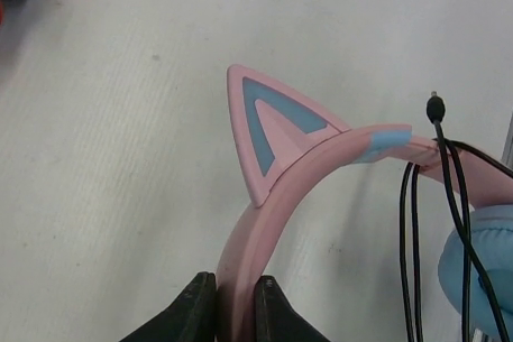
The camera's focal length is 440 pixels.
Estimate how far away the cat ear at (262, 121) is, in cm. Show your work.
Real size ≈ 3.7 cm
Edge pixels: (227, 80), (296, 160)
Size in pixels = sqrt((296 - 227)^2 + (160 - 80)^2) = 106 px
Distance from the camera = focal length * real size / size in pixels = 440 * 3.7 / 106 = 15.4 cm
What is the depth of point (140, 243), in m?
0.259
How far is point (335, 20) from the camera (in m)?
0.305
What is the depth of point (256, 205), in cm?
14.6
